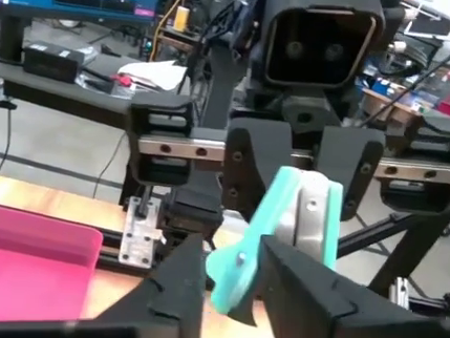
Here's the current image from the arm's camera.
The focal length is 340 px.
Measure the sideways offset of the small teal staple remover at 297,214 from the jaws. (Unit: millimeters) right 26
